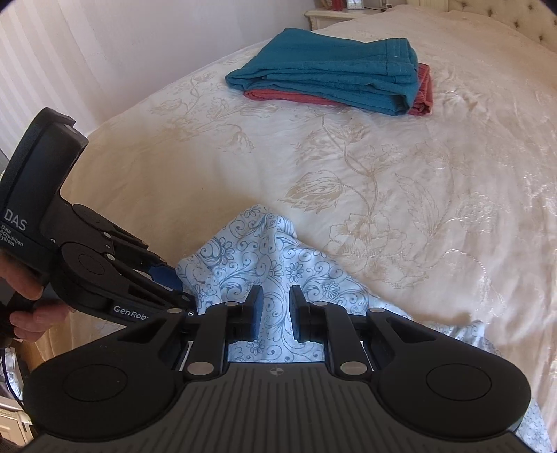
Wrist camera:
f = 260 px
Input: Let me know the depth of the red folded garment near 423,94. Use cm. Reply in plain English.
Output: Along the camera's viewing axis, the red folded garment near 423,94 is 33.5 cm out.
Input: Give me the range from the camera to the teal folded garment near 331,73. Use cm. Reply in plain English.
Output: The distance between the lens and the teal folded garment near 331,73 is 32.8 cm.
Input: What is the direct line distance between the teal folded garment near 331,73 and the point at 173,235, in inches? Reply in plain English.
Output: As the crow flies, the teal folded garment near 331,73 to the point at 173,235 is 12.4 in.
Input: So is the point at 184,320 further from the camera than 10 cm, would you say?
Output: Nope.
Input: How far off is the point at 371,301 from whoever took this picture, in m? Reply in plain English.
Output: Relative to the camera, the point at 371,301 sits at a depth of 0.185 m.
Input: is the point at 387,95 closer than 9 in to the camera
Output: Nope.
